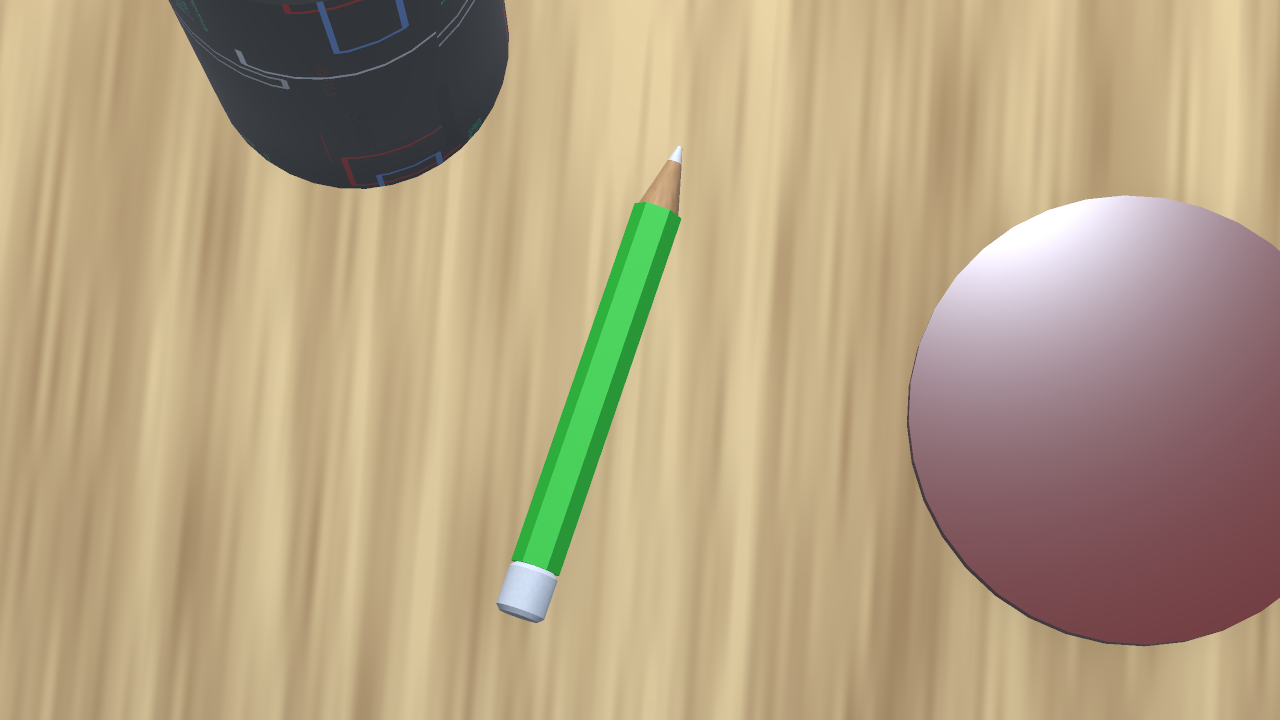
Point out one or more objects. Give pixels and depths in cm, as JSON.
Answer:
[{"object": "coaster", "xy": [1109, 420], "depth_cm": 57.4}]

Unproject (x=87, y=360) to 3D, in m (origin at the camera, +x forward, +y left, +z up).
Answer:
(0.580, 0.111, 0.000)

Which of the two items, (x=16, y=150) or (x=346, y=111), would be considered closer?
(x=346, y=111)

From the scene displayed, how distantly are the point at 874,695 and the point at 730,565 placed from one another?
0.125 feet

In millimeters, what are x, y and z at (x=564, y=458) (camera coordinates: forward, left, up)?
(567, 15, -19)

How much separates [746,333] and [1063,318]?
63 millimetres

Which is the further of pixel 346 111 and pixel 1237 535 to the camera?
pixel 1237 535

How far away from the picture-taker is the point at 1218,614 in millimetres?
567

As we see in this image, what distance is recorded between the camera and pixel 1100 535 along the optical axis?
22.42 inches

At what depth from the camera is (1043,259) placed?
0.580 meters

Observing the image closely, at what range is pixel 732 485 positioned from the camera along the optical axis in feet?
1.887

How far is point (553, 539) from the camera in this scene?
22.19 inches

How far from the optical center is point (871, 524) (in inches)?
22.59

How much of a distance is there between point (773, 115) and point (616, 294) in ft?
0.169

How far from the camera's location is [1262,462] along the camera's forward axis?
1.878ft

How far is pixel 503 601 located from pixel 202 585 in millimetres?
61

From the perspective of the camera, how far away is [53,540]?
1.879 ft
